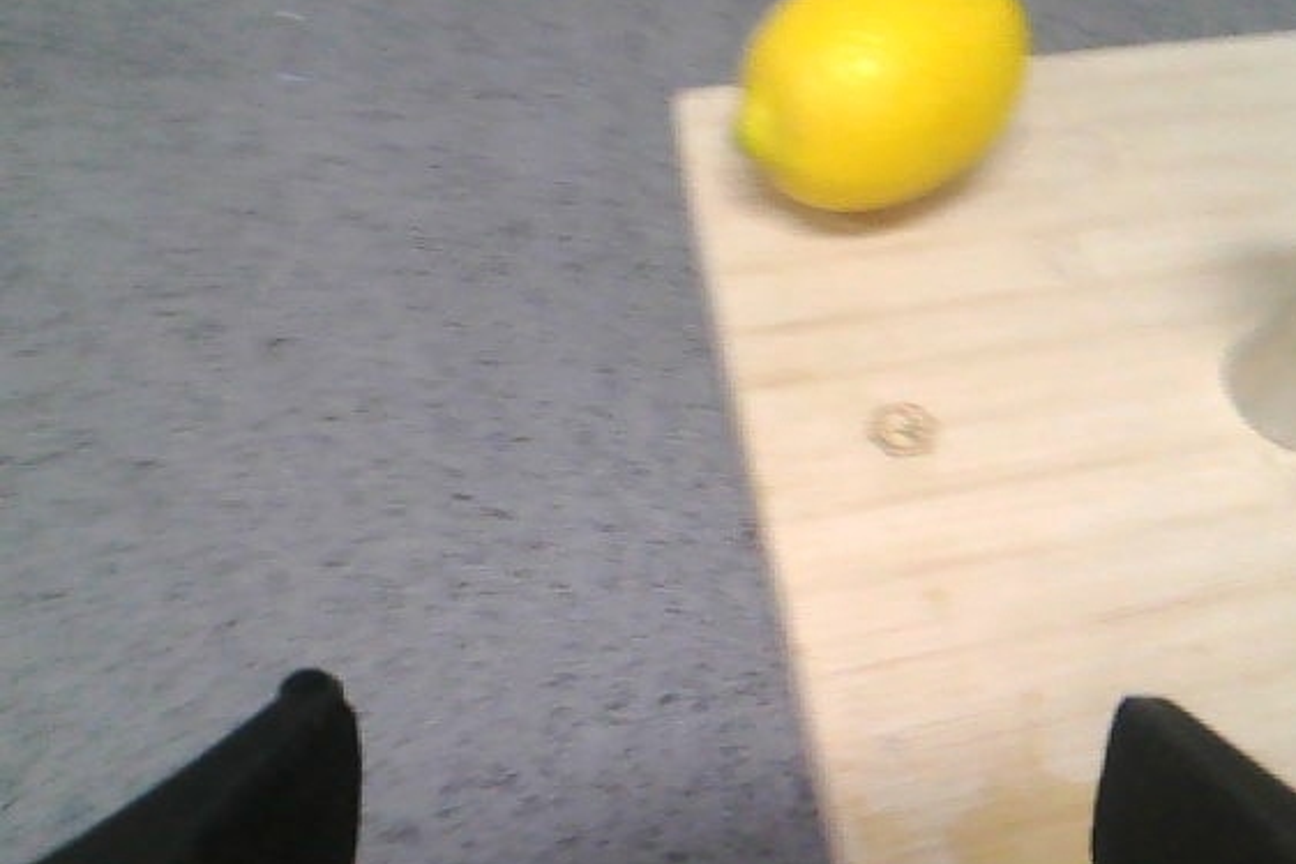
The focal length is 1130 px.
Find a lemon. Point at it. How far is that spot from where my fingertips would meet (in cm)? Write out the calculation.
Where the fingertips would meet: at (735, 767), depth: about 11.6 cm
Lemon: at (884, 70), depth: about 28.4 cm
Ahead = object depth - fingertip depth = 28.4 - 11.6 = 16.8 cm
Right of the fingertips: about 3.7 cm
Down from the fingertips: about -12.6 cm
Total distance = sqrt(ahead^2 + right^2 + down^2) = sqrt(16.8^2 + 3.7^2 + (-12.6)^2) = 21.3 cm
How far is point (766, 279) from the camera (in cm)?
31.3
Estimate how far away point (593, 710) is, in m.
0.264
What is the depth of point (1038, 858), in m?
0.235
